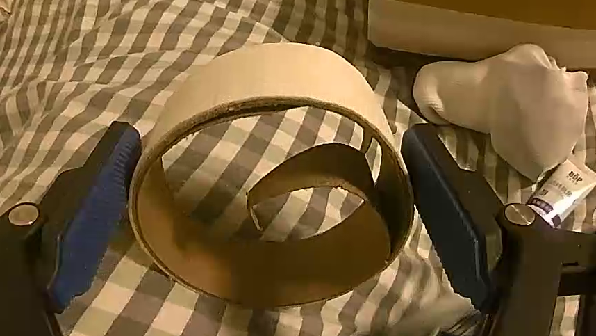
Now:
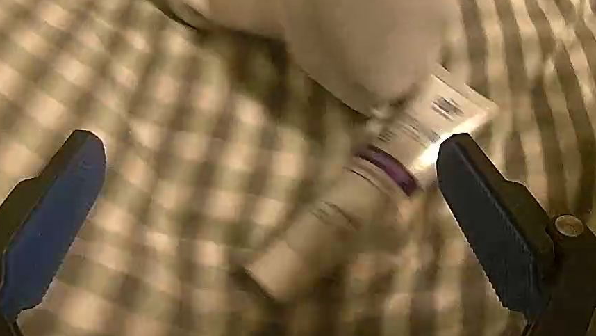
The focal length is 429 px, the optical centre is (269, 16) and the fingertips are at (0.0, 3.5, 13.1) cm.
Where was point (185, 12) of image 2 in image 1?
[427, 112]
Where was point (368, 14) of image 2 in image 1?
[545, 124]
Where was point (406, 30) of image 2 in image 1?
[561, 133]
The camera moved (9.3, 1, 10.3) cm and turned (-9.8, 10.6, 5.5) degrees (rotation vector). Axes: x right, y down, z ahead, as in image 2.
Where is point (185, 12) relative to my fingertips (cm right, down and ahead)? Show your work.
In image 1: (427, 112)
Lens distortion: too large to triangulate
Depth ≈ 18.3 cm
Right of the camera = (x - centre x) * depth / focal length = (185 - 269) * 18.3 / 429 = -3.6 cm
Down from the camera = (y - centre y) * depth / focal length = (12 - 16) * 18.3 / 429 = -0.2 cm
Offset = (right, down, depth) - fingertips = (-3.6, -0.2, 18.3) - (0.0, 3.5, 13.1) = (-3.6, -3.7, 5.2) cm
Between the fingers? no
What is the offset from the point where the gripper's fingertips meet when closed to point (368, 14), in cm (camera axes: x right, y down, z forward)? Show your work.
In image 1: (545, 124)
Lens distortion: too large to triangulate
Depth ≈ 14.6 cm
Right of the camera = (x - centre x) * depth / focal length = (368 - 269) * 14.6 / 429 = 3.4 cm
Down from the camera = (y - centre y) * depth / focal length = (14 - 16) * 14.6 / 429 = -0.1 cm
Offset = (right, down, depth) - fingertips = (3.4, -0.1, 14.6) - (0.0, 3.5, 13.1) = (3.4, -3.6, 1.5) cm
Between the fingers? no
